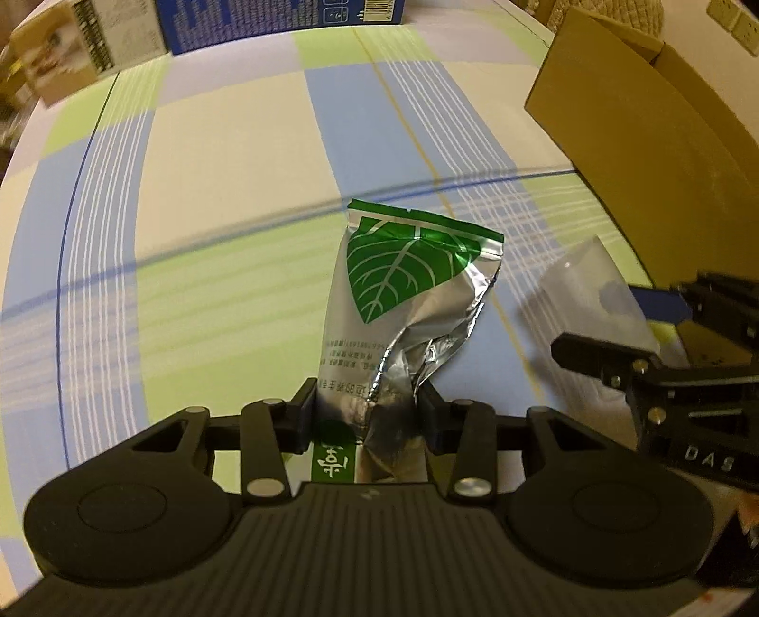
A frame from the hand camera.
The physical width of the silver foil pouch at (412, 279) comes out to 5.3 centimetres.
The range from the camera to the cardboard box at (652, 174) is 19.1 centimetres.
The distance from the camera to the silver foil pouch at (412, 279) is 14.0 centimetres.
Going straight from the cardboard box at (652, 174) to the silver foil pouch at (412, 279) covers 22.0 centimetres.
